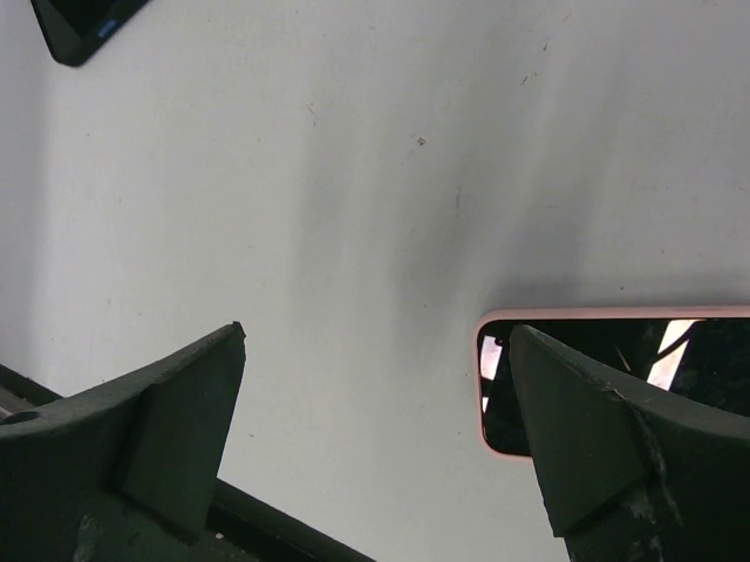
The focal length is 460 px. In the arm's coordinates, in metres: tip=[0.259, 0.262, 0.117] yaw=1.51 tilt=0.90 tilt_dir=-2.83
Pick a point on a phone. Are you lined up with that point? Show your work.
Phone: pixel (76, 26)
Spot straight below the gripper: (460, 303)
Gap right in the image: about -0.267 m
Gap up in the image: about 0.188 m
Image right, in the arm's axes = (cos(yaw), sin(yaw)) = (cos(1.51), sin(1.51)) = (0.061, 0.998)
Image up, in the arm's axes = (-sin(yaw), cos(yaw)) = (-0.998, 0.061)
Move = gap right * image right + gap up * image up = -0.267 * (0.061, 0.998) + 0.188 * (-0.998, 0.061) = (-0.204, -0.255) m
Target = tip + move = (0.259, 0.262) + (-0.204, -0.255) = (0.055, 0.007) m
Distance to move = sqrt((-0.204)^2 + (-0.255)^2) = 0.327 m
Lined up (within 0.02 m)? 0.327 >= 0.02, so no
